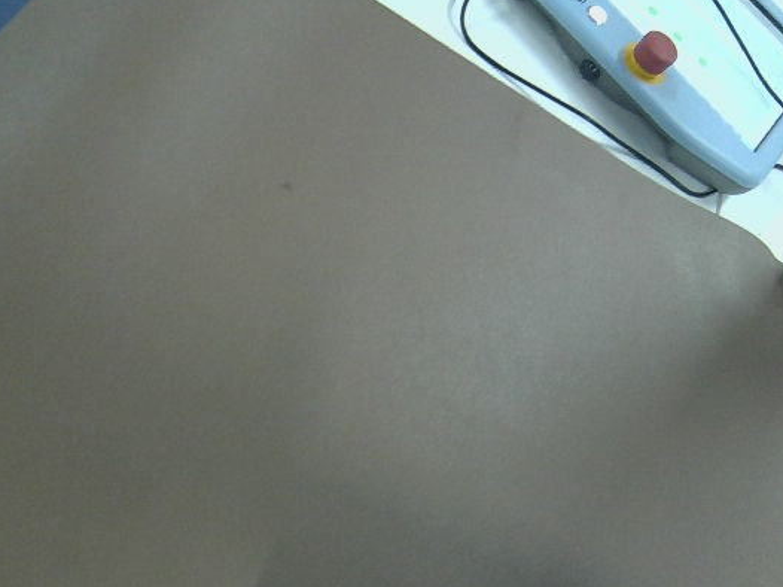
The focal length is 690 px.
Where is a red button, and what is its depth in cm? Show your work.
Position in the image: (657, 52)
Opposite edges: (640, 67), (668, 38)
Apparent size = √((668 − 640)² + (67 − 38)²) = 40 px
True size ≈ 2.8 cm
Depth = focal length × true size ÷ apparent size = 690 × 2.8 ÷ 40 = 48.3 cm
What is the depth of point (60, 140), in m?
0.241
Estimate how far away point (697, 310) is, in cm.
32.7
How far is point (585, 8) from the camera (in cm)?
49.9
